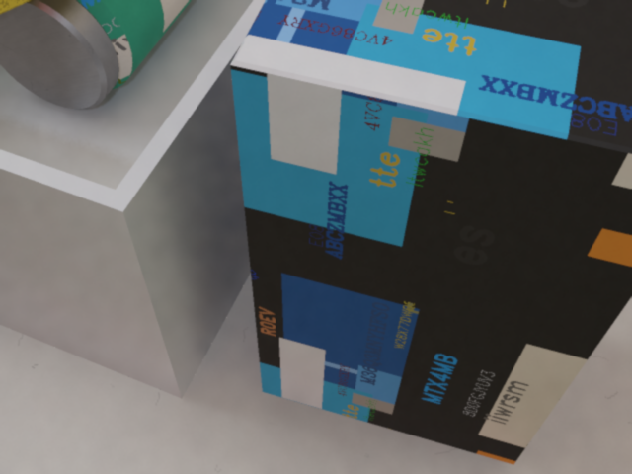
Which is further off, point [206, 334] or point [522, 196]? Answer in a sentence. Between point [206, 334] and point [522, 196], the more distant from the lens is point [206, 334].
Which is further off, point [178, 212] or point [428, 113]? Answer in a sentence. Between point [178, 212] and point [428, 113], the more distant from the lens is point [178, 212].
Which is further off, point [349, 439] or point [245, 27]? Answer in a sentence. Between point [349, 439] and point [245, 27], the more distant from the lens is point [349, 439].
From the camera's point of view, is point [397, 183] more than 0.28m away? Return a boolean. False
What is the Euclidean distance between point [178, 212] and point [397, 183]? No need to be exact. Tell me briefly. Measured in 3D, the distance from point [178, 212] to point [397, 183] is 0.08m.
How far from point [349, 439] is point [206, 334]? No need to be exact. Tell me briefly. Taking depth into account, point [206, 334] and point [349, 439] are 0.07m apart.
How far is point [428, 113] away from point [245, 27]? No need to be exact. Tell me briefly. The straight-line distance between point [428, 113] and point [245, 27] is 0.11m.
